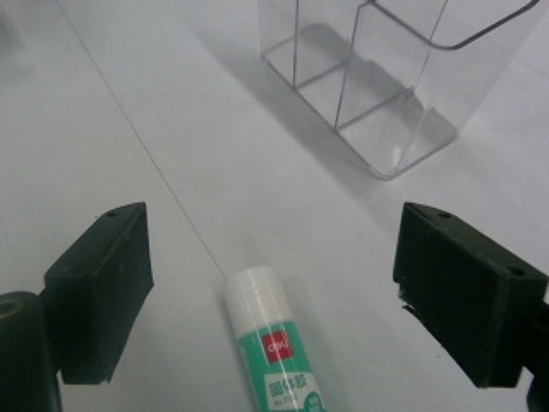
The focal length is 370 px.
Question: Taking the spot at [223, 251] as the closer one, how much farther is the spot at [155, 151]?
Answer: roughly 3.0cm

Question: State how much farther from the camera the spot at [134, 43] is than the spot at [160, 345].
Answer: roughly 10.0cm

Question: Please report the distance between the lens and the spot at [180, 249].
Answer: roughly 19.2cm

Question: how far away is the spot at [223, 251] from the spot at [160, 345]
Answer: roughly 5.4cm

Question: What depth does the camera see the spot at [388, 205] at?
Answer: roughly 20.4cm

